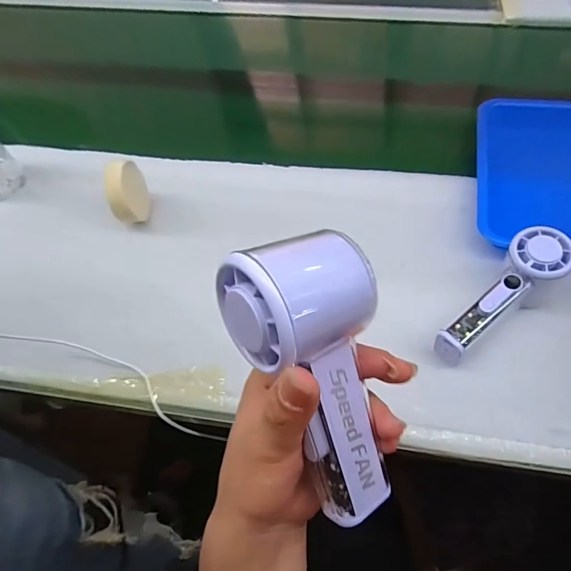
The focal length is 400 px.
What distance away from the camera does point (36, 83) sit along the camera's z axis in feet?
4.68

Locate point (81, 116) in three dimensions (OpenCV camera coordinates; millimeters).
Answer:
(-611, -504, 1511)

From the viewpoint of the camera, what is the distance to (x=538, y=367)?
0.33 m

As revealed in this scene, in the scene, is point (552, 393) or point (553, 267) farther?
point (553, 267)

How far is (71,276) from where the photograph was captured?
59.8 cm

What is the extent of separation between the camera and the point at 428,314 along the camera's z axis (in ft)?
1.29

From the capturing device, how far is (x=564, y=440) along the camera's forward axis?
0.28 metres

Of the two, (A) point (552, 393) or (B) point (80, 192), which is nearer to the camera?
(A) point (552, 393)

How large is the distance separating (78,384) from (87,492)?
0.21 m

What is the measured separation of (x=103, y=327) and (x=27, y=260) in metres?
0.12

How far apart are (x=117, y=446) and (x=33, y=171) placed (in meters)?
0.50

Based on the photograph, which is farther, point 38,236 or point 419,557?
point 419,557

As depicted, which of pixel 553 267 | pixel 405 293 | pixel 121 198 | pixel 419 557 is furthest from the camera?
pixel 419 557

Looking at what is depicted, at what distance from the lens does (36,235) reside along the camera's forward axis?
59.6 cm

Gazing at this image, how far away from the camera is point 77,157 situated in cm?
62.2

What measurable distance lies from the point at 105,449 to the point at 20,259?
1.369ft

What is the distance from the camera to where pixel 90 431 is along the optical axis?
810 mm

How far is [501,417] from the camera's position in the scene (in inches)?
12.19

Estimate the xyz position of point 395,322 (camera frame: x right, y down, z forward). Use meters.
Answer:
(0.114, 0.039, 0.395)

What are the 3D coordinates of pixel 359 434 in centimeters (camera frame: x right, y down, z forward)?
(4.0, 8.1, 20.4)

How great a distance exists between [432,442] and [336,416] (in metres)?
0.17

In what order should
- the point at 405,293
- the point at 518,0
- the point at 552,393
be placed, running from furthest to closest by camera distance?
the point at 518,0
the point at 405,293
the point at 552,393

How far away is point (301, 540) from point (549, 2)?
94.5 cm
